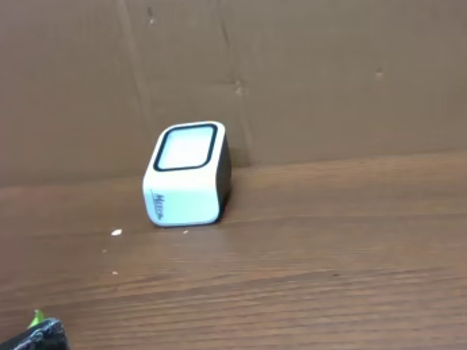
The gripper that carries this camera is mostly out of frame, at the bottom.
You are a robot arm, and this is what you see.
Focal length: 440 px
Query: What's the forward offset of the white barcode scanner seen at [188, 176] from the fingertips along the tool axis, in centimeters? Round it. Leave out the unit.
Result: 39
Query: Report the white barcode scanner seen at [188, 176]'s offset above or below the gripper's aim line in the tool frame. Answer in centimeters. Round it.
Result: 13 down
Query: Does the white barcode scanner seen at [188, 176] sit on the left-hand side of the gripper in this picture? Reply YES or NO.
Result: YES
